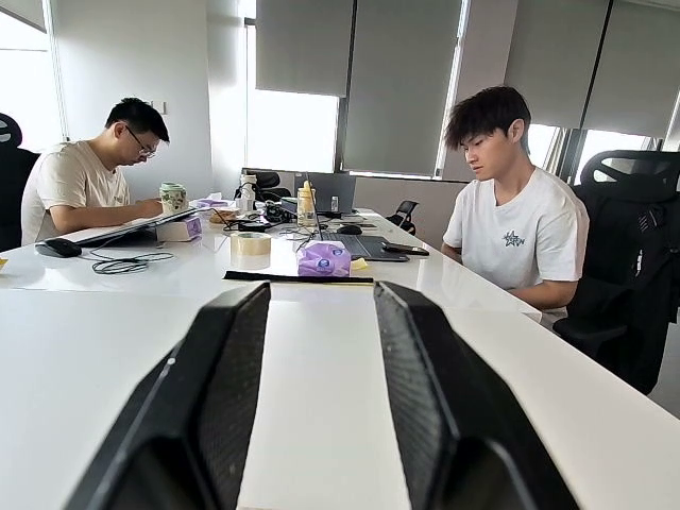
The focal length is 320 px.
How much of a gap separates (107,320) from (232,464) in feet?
1.643

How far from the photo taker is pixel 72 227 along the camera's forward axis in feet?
3.322

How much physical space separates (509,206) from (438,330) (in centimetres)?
101.0

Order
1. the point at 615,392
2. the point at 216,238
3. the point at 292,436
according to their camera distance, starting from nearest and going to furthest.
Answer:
the point at 292,436 < the point at 615,392 < the point at 216,238

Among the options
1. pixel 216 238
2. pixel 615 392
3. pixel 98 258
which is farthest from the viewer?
pixel 216 238

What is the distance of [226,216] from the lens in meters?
1.265

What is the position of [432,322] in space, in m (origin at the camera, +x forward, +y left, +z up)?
(0.070, -0.021, -0.011)

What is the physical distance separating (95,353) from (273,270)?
15.52 inches

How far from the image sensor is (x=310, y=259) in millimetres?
686

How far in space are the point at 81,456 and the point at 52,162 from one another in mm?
1158

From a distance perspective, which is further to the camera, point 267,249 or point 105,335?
point 267,249

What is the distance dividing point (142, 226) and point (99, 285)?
0.941 feet

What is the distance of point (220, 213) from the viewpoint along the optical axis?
125.3 cm

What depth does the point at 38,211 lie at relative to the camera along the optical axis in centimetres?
104.6

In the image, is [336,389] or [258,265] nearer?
[336,389]

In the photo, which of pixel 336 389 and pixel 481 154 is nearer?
pixel 336 389

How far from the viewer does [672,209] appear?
86.6cm

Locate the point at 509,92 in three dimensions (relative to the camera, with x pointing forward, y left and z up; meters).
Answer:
(0.864, -0.470, 0.482)

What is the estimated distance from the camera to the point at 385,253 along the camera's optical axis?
0.949 m

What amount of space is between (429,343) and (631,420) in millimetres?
416

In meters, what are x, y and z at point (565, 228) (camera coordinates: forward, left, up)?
(0.839, -0.602, 0.115)

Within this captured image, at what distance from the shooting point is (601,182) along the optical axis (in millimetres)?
1040

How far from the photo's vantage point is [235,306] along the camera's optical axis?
0.241 ft
